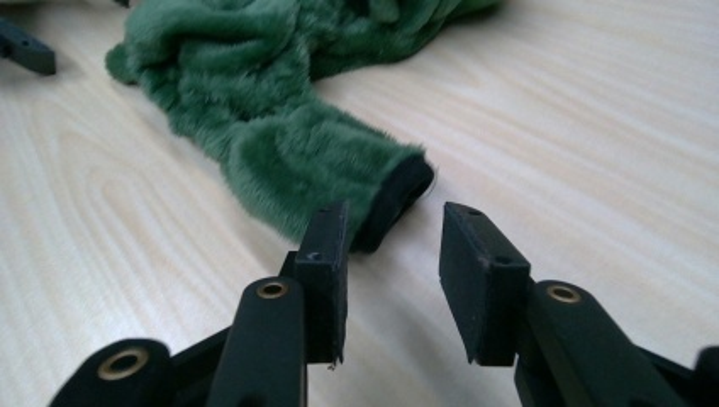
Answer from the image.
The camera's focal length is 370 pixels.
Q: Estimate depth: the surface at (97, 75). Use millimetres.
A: 223 millimeters.
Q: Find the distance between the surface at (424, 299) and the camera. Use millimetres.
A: 133 millimeters.
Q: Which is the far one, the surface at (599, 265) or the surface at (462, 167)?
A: The surface at (462, 167).
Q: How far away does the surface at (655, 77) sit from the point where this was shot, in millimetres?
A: 186 millimeters.
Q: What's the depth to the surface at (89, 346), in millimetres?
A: 133 millimeters.
